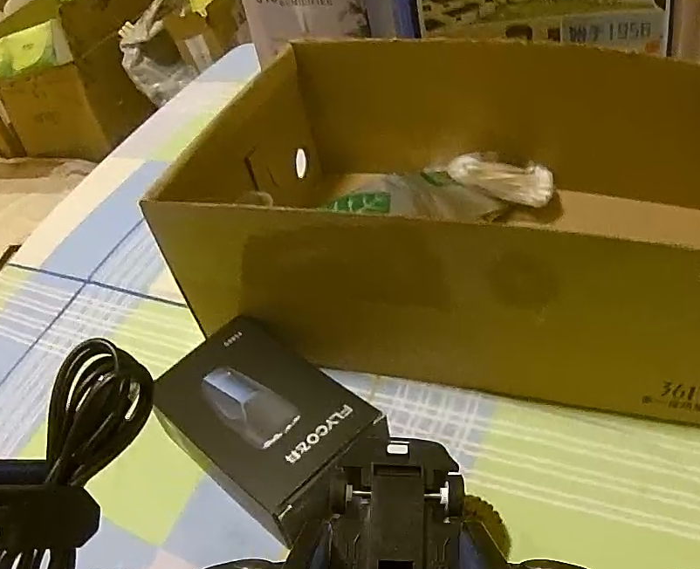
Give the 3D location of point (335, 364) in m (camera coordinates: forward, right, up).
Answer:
(0.406, -0.009, -0.050)

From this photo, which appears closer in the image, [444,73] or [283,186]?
[444,73]

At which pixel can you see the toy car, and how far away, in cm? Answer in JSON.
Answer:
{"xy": [394, 563], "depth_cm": 12.1}

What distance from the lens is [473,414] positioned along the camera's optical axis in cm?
36.8

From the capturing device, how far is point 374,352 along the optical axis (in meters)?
0.38

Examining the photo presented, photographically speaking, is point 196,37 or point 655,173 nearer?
point 655,173

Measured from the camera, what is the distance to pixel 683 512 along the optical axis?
0.964 feet

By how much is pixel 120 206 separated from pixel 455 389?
0.40 metres

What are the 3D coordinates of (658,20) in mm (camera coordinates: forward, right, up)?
(473, 250, 230)

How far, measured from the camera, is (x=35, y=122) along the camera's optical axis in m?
1.32

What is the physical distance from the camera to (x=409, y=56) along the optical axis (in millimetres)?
467

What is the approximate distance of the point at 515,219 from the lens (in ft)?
1.58

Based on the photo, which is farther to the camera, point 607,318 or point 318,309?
point 318,309

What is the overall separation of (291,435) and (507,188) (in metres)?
0.26

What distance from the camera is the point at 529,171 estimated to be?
47.3cm

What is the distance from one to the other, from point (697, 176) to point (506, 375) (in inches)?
9.37

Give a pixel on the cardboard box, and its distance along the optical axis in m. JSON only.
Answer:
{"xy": [483, 310], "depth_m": 0.326}

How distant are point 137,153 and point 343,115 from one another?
28.1cm

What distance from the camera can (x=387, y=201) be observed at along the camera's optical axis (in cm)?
40.8
